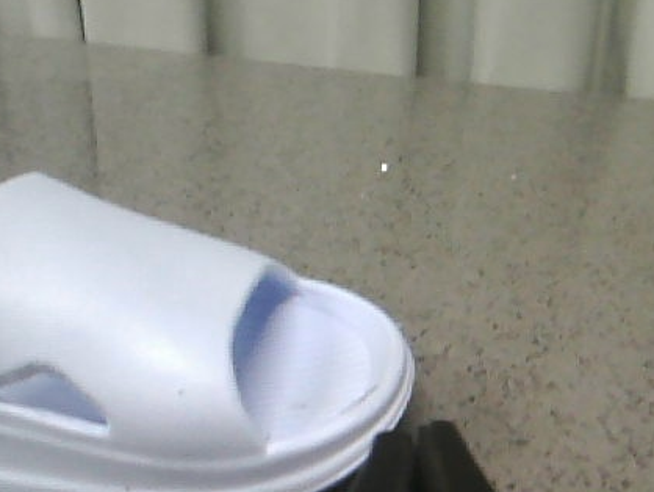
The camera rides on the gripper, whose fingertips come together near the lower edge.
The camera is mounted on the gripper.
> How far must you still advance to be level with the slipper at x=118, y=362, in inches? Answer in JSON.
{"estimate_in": 2.7}
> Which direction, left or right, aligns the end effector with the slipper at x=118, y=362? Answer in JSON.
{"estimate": "left"}
